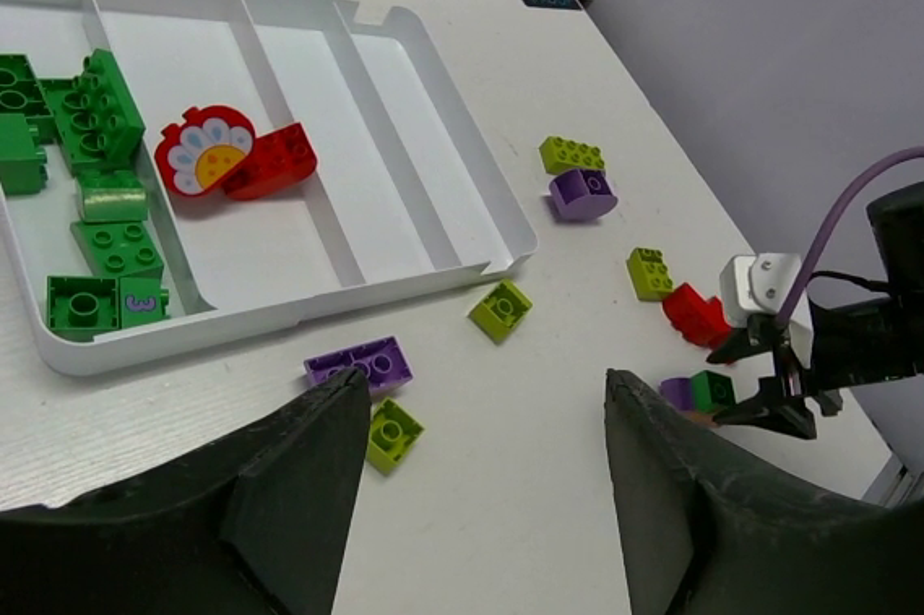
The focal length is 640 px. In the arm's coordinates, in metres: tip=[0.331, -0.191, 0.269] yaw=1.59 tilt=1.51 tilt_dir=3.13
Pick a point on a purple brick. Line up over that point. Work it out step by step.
Purple brick: at (582, 198)
Where the gripper would land: (245, 586)
Gap right in the image ≈ 0.203 m
Gap up in the image ≈ 0.343 m
Image right, in the arm's axes = (cos(yaw), sin(yaw)) = (cos(1.59), sin(1.59)) = (-0.019, 1.000)
Image up, in the arm's axes = (-sin(yaw), cos(yaw)) = (-1.000, -0.019)
Move = gap right × image right + gap up × image up = 0.203 × (-0.019, 1.000) + 0.343 × (-1.000, -0.019) = (-0.347, 0.196) m
Target = tip + move = (0.331, -0.191) + (-0.347, 0.196) = (-0.016, 0.005) m
Length of the move = √((-0.347)² + 0.196²) = 0.399 m
Lined up before the move (within 0.02 m)? 0.399 ≥ 0.02, so no
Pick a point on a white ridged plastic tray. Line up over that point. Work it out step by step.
White ridged plastic tray: at (406, 211)
Where the gripper would land: (245, 586)
Gap right in the image ≈ 0.053 m
Gap up in the image ≈ 0.282 m
Image right, in the arm's axes = (cos(yaw), sin(yaw)) = (cos(1.59), sin(1.59)) = (-0.019, 1.000)
Image up, in the arm's axes = (-sin(yaw), cos(yaw)) = (-1.000, -0.019)
Move = gap right × image right + gap up × image up = 0.053 × (-0.019, 1.000) + 0.282 × (-1.000, -0.019) = (-0.283, 0.048) m
Target = tip + move = (0.331, -0.191) + (-0.283, 0.048) = (0.048, -0.143) m
Length of the move = √((-0.283)² + 0.048²) = 0.287 m
Lined up before the move (within 0.02 m)? 0.287 ≥ 0.02, so no
